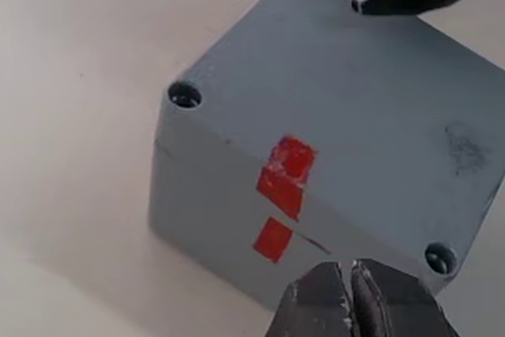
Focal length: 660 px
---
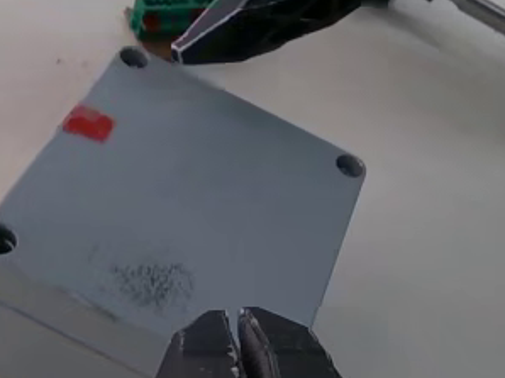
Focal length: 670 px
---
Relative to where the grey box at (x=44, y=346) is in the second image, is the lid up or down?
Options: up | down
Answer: up
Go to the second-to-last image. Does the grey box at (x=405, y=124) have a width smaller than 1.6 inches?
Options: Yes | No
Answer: No
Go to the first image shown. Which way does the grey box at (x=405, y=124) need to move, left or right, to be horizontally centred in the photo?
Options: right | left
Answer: left
